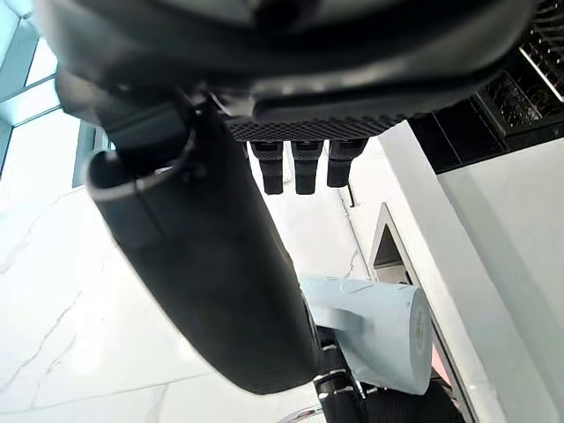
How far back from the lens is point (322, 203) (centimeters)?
93.7 centimeters

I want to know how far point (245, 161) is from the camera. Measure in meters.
0.059 meters

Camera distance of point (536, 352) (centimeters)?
22.6 centimeters

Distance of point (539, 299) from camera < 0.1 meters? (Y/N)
N

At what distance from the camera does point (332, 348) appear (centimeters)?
17.7 centimeters

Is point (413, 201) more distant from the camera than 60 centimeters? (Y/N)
N

